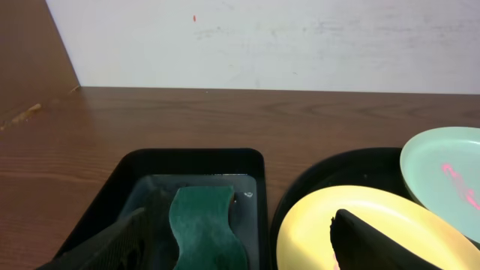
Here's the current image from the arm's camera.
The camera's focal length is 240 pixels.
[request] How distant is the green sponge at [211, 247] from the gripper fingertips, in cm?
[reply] Around 14.8 cm
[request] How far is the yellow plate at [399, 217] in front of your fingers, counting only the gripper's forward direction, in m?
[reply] Around 0.126 m
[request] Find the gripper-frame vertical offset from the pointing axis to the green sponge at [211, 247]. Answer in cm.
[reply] Down 11.8 cm
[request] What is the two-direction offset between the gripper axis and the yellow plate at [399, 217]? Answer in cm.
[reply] Right 17.3 cm, then down 12.4 cm
